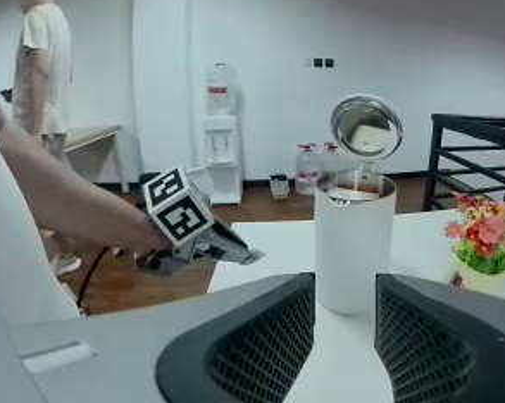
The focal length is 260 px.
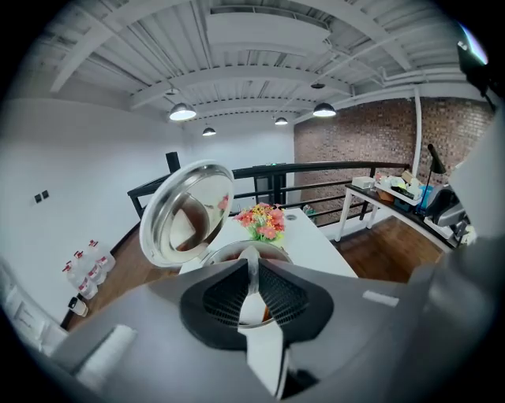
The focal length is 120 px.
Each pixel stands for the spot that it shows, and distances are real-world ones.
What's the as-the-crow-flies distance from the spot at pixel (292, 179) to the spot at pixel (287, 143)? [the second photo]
2.21 m

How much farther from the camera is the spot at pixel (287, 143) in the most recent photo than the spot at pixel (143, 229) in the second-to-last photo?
5.45 m

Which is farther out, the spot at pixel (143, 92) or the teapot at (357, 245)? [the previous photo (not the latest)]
the spot at pixel (143, 92)

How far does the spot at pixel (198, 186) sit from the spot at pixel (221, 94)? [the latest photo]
4.54 m

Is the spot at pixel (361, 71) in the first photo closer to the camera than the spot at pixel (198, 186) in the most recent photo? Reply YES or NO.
NO

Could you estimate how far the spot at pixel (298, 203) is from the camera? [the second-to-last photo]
2.64 m

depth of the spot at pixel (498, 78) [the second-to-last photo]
2.10 m

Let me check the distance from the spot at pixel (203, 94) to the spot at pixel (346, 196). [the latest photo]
4.36 m

